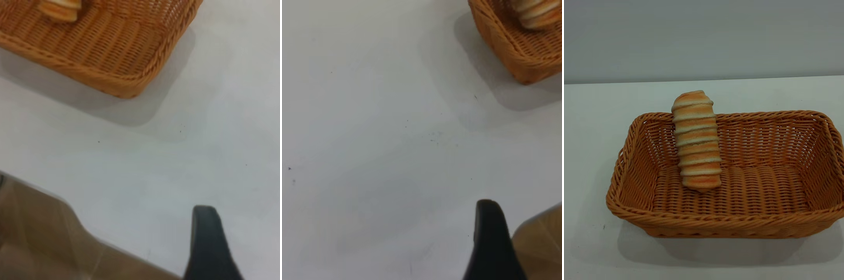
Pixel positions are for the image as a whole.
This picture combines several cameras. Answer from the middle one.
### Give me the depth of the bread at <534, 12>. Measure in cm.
48.5cm

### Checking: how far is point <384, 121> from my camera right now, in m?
0.501m

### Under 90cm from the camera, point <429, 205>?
yes

